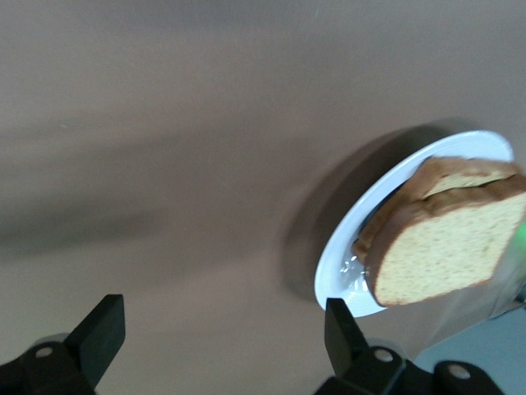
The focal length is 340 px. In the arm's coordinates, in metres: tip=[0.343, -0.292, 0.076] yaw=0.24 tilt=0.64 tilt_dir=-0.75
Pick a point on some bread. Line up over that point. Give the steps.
Bread: at (440, 244)
Spot straight below the gripper: (180, 209)
Error right in the picture: about 0.193 m
Error up in the picture: about -0.054 m
Picture right, in the arm's axes = (cos(yaw), sin(yaw)) = (cos(0.24), sin(0.24)) = (0.971, 0.238)
Picture up, in the arm's axes = (-sin(yaw), cos(yaw)) = (-0.238, 0.971)
Move = error right * picture right + error up * picture up = 0.193 * (0.971, 0.238) + (-0.054) * (-0.238, 0.971) = (0.200, -0.007) m
Goal = tip + move = (0.343, -0.292) + (0.200, -0.007) = (0.543, -0.299) m
Length of the move = sqrt(0.200^2 + (-0.007)^2) = 0.200 m
Lined up before moving (within 0.02 m)? 0.200 >= 0.02, so no
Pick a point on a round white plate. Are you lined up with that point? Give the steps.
Round white plate: at (338, 278)
Spot straight below the gripper: (180, 209)
Error right in the picture: about 0.128 m
Error up in the picture: about -0.104 m
Picture right, in the arm's axes = (cos(yaw), sin(yaw)) = (cos(0.24), sin(0.24)) = (0.971, 0.238)
Picture up, in the arm's axes = (-sin(yaw), cos(yaw)) = (-0.238, 0.971)
Move = error right * picture right + error up * picture up = 0.128 * (0.971, 0.238) + (-0.104) * (-0.238, 0.971) = (0.149, -0.071) m
Goal = tip + move = (0.343, -0.292) + (0.149, -0.071) = (0.492, -0.363) m
Length of the move = sqrt(0.149^2 + (-0.071)^2) = 0.165 m
Lined up (within 0.02 m)? 0.165 >= 0.02, so no
